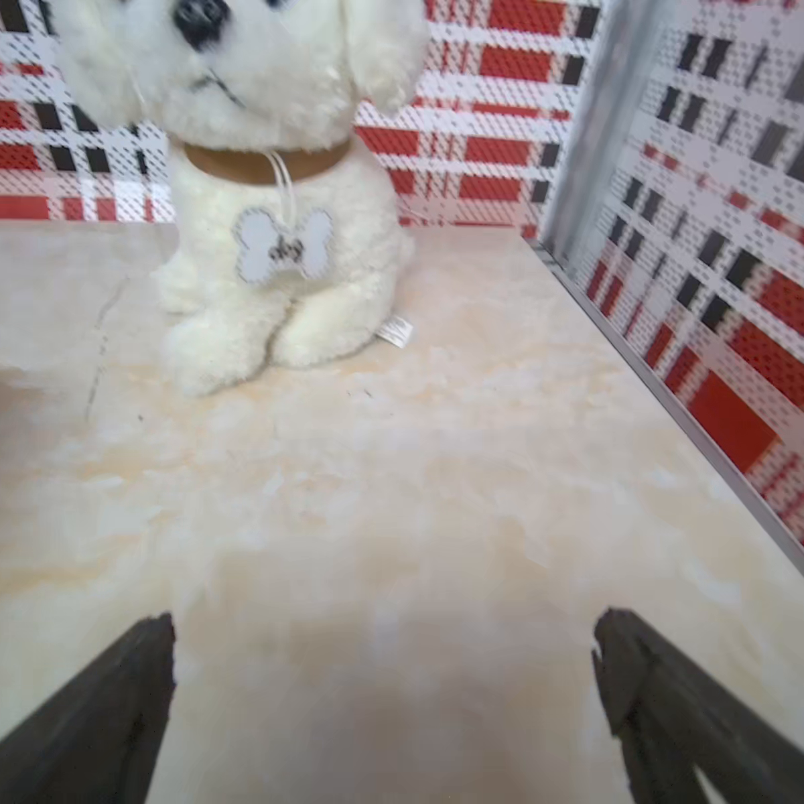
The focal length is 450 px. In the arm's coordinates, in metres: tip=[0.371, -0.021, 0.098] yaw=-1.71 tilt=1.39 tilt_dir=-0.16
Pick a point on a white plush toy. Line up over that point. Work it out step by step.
White plush toy: at (252, 76)
Going straight down, the gripper lands at: (363, 783)
Error right in the image: about -0.055 m
Error up in the image: about 0.154 m
Image right, in the arm's axes = (cos(yaw), sin(yaw)) = (cos(-1.71), sin(-1.71)) = (-0.139, -0.990)
Image up, in the arm's axes = (-sin(yaw), cos(yaw)) = (0.990, -0.139)
Move = error right * image right + error up * image up = -0.055 * (-0.139, -0.990) + 0.154 * (0.990, -0.139) = (0.160, 0.033) m
New position = tip + move = (0.371, -0.021) + (0.160, 0.033) = (0.531, 0.012) m
Length of the move = sqrt(0.160^2 + 0.033^2) = 0.163 m
Lined up before moving (within 0.02 m)? 0.163 >= 0.02, so no
